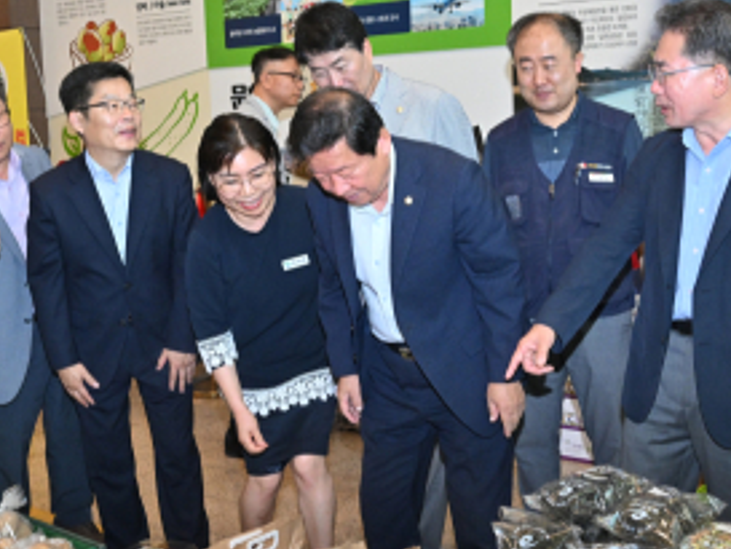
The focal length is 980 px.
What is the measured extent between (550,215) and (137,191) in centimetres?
127

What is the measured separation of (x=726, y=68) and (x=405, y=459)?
1.30 meters

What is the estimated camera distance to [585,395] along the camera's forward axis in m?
3.05

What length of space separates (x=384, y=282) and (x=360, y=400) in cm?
37

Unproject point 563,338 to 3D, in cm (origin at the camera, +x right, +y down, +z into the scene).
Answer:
(47, 15, 232)

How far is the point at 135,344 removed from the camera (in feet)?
10.0

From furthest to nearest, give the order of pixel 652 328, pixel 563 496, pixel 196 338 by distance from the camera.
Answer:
pixel 196 338
pixel 652 328
pixel 563 496

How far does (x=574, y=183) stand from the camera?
2953 mm

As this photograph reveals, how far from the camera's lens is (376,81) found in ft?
10.8

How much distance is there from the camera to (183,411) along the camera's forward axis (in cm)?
314

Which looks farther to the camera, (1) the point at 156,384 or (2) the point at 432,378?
(1) the point at 156,384

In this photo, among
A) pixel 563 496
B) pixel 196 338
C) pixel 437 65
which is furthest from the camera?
pixel 437 65

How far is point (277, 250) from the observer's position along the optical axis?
2827mm

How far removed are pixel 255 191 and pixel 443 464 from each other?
98 centimetres

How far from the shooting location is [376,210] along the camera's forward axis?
250 cm

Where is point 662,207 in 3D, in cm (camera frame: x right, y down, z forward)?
(70, -16, 233)

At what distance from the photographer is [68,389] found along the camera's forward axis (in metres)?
3.03

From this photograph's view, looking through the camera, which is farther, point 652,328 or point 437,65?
point 437,65

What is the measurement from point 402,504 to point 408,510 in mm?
25

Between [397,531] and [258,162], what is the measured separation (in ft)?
3.62

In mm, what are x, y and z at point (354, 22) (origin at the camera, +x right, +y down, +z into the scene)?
(-33, -760, 2965)

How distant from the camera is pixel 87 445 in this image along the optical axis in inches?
124

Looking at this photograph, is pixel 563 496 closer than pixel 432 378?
Yes
